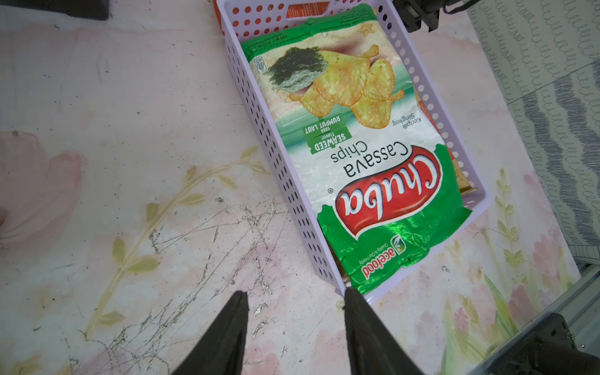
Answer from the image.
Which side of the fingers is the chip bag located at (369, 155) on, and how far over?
Right: 8.2 cm.

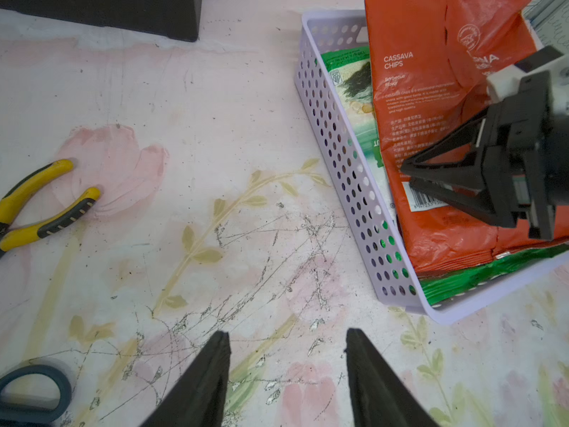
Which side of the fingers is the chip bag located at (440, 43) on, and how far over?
Right: 16.1 cm.

